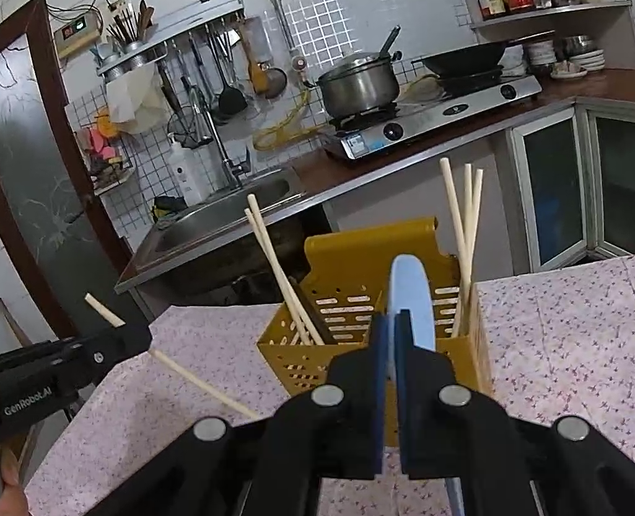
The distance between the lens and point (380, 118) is 1067 mm.
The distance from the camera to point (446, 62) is 1099 mm.
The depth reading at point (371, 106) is 1069 mm.
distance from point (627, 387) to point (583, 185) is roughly 1196 mm
